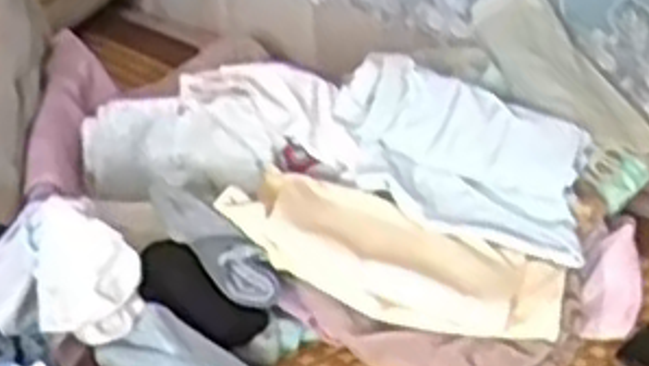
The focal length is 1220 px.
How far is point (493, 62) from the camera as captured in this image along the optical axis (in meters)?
0.888

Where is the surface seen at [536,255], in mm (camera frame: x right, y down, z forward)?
(134, 46, 758)

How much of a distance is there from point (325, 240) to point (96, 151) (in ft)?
0.644

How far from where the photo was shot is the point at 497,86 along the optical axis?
0.886 meters

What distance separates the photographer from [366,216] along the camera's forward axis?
2.518 feet

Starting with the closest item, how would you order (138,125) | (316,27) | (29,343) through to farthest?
1. (29,343)
2. (138,125)
3. (316,27)

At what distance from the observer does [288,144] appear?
809 millimetres

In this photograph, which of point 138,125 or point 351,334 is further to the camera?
point 138,125

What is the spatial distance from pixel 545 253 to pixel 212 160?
23.6cm

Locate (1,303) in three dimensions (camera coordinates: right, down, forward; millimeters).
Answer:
(-183, 69, 698)

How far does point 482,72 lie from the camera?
917 mm

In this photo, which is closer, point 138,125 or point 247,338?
point 247,338

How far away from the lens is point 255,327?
2.473ft

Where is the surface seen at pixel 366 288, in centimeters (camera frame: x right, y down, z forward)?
(2.6, 6.4, 73.9)

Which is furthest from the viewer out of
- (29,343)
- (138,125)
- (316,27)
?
(316,27)

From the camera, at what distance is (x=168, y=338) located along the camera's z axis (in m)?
0.701

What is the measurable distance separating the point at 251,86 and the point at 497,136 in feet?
0.537

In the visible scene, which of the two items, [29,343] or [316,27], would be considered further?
[316,27]

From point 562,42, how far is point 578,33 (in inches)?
2.04

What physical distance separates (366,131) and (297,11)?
18.27 inches

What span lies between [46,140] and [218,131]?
0.383ft

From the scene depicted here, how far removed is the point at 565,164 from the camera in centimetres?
78.7

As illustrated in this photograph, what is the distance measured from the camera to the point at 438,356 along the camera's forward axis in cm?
72.7
